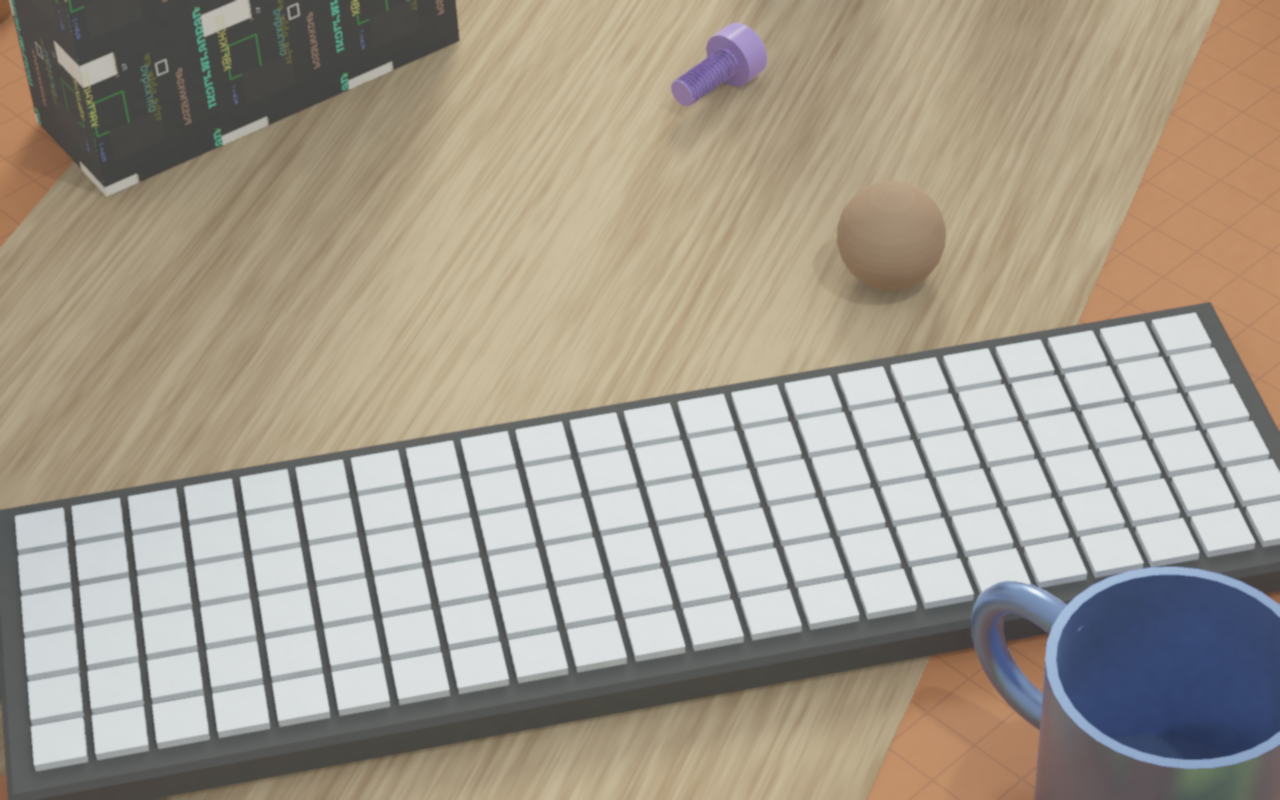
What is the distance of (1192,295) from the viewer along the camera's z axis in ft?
3.549

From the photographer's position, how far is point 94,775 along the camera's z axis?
91.8 cm

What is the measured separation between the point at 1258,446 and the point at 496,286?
0.286 metres

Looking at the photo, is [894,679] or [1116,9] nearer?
[894,679]

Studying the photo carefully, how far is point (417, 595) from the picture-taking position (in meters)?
0.964

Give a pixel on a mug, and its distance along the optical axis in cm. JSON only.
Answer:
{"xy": [1145, 686], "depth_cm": 91.1}

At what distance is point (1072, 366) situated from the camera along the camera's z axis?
3.383 feet

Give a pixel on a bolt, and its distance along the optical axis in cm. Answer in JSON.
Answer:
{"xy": [723, 64], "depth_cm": 116.8}

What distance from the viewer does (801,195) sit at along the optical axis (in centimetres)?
113.1

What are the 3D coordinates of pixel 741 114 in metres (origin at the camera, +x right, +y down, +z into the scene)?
(0.040, -0.112, 1.169)

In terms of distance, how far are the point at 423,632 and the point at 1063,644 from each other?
8.27 inches

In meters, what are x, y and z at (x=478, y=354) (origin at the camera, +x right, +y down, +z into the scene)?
(-0.058, -0.016, 1.073)

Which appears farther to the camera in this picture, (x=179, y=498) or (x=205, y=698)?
(x=179, y=498)

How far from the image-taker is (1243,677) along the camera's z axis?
893mm

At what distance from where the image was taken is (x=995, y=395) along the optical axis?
3.353ft

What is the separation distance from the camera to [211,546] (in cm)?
98.4

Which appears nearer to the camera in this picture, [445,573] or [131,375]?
[445,573]

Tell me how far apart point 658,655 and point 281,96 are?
337 mm

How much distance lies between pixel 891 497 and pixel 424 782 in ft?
0.604
